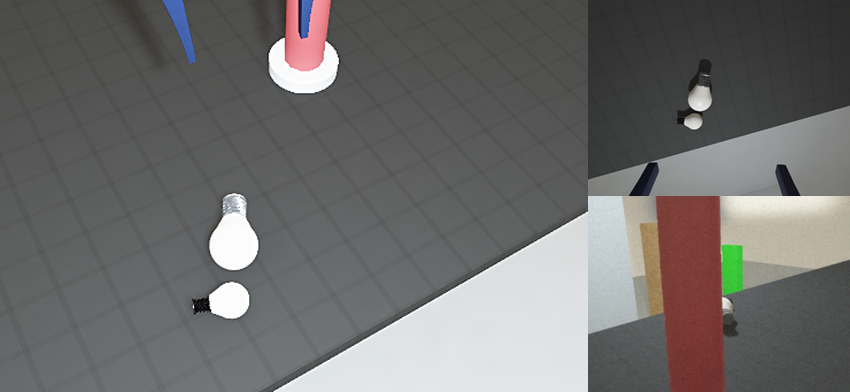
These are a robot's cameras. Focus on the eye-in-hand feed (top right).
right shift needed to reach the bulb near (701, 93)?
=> No
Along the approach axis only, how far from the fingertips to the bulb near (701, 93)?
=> 8in
